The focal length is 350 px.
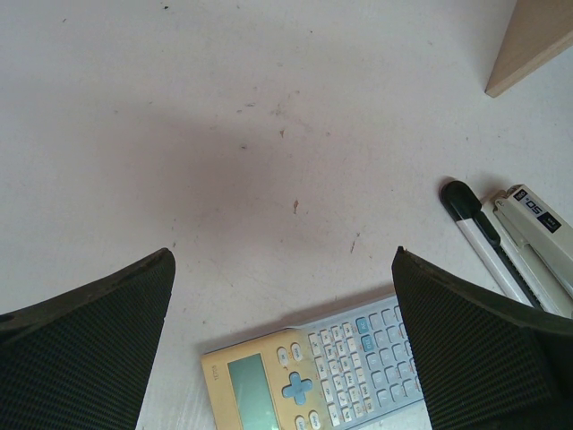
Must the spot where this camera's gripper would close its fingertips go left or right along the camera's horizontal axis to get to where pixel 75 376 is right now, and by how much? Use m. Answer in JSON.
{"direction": "left", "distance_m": 0.046}

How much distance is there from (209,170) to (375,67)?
182 millimetres

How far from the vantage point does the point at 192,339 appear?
9.75 inches

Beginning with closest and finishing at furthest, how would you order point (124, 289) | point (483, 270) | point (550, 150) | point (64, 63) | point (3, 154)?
point (124, 289) < point (3, 154) < point (64, 63) < point (483, 270) < point (550, 150)

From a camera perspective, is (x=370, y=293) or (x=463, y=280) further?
(x=370, y=293)

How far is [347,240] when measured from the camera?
284 millimetres

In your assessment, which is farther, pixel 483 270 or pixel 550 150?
pixel 550 150

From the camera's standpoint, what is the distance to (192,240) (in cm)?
26.2

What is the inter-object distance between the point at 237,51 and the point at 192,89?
54mm

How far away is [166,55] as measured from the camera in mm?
288

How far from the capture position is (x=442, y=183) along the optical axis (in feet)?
1.023

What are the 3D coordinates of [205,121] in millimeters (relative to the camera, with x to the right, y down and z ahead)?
(-65, -75, 283)

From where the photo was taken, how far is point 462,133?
1.074 feet

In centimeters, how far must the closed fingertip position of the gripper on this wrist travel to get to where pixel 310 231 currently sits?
13.2

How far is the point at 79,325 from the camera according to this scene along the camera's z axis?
0.262 ft

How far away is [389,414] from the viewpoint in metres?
0.249

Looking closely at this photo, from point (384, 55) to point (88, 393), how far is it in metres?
0.342

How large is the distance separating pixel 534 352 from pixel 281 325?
209 mm

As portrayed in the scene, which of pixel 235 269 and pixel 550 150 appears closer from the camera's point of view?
pixel 235 269

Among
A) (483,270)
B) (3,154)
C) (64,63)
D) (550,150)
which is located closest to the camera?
(3,154)

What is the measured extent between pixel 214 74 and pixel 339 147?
0.121m

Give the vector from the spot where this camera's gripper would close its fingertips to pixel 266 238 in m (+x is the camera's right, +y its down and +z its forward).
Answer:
(-0.014, 0.001, 0.123)

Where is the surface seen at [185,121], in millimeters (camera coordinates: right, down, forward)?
(-80, -74, 280)

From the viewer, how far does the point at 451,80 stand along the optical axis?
0.338 metres

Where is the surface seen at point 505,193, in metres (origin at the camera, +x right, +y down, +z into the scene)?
(0.192, -0.019, 0.306)

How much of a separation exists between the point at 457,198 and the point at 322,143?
0.123m

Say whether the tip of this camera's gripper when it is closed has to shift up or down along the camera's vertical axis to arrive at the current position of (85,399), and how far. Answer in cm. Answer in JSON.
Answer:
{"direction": "down", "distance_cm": 2.6}
